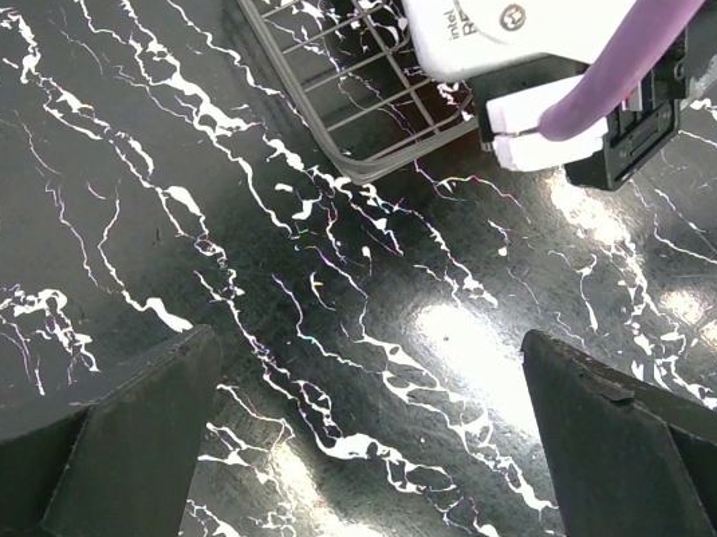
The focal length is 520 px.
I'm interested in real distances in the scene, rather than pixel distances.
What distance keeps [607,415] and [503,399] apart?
39mm

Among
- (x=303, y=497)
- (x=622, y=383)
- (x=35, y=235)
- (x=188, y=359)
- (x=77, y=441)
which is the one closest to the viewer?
(x=77, y=441)

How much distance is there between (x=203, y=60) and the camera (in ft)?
1.173

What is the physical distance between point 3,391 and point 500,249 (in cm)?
31.8

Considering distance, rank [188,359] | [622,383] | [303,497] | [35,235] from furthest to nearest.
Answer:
[35,235] > [303,497] > [188,359] > [622,383]

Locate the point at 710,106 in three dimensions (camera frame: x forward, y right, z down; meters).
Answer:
(0.366, 0.255, -0.118)

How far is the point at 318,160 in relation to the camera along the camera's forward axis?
34.8 cm

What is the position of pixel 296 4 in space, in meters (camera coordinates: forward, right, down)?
(0.368, -0.043, -0.185)

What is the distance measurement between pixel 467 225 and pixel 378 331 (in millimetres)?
91

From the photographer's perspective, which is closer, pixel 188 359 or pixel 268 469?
pixel 188 359

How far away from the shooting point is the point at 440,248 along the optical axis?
0.340 metres

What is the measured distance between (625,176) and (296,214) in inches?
8.40

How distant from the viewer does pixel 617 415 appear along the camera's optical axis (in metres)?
0.087

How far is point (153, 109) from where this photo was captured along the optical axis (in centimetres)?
35.0

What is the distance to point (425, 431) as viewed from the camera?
320 millimetres

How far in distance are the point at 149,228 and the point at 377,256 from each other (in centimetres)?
14.6

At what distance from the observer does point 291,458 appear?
314mm

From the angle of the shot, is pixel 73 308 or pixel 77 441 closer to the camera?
pixel 77 441

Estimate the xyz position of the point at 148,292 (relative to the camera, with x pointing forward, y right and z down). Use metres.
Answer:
(0.329, -0.130, 0.015)

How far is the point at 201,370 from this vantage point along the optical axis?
128mm

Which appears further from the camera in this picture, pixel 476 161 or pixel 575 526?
pixel 476 161

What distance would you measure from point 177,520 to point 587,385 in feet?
0.300

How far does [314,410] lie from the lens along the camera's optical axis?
1.049 feet
